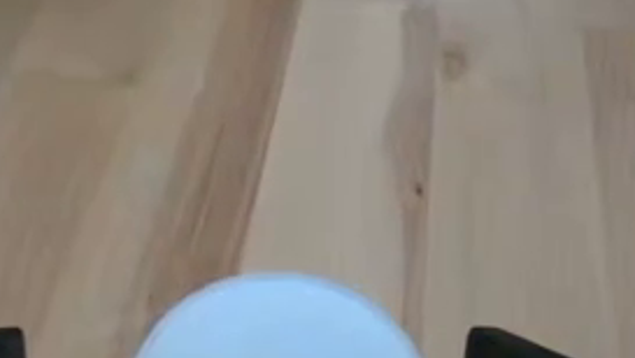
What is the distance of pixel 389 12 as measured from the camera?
0.903 ft

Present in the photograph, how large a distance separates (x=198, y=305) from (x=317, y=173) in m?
0.112

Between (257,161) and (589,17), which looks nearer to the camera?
(257,161)

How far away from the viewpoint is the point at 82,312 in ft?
0.610

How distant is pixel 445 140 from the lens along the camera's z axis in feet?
0.774

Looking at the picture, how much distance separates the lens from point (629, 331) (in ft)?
0.648

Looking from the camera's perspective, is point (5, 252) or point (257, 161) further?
point (257, 161)

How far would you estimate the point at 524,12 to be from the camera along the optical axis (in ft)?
0.915

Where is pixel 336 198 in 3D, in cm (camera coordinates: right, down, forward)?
(0.4, 0.6, 21.8)

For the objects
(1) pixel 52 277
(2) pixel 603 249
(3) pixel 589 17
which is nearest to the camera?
(1) pixel 52 277

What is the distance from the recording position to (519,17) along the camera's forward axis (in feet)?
0.908

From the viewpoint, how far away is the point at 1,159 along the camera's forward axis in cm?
21.8

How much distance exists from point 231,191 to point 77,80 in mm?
71

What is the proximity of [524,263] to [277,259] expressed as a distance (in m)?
0.063

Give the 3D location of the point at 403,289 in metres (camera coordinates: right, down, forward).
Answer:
(0.021, 0.029, 0.199)

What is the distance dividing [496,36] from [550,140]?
1.90 inches

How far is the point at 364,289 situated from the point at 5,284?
0.310 ft

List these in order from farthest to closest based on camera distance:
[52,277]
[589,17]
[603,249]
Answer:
[589,17]
[603,249]
[52,277]

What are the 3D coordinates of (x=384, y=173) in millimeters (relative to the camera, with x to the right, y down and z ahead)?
(18, -1, 226)

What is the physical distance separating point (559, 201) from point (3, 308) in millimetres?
154

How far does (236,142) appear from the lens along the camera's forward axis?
22.9cm

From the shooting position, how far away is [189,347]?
11.0cm

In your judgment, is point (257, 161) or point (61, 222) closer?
point (61, 222)
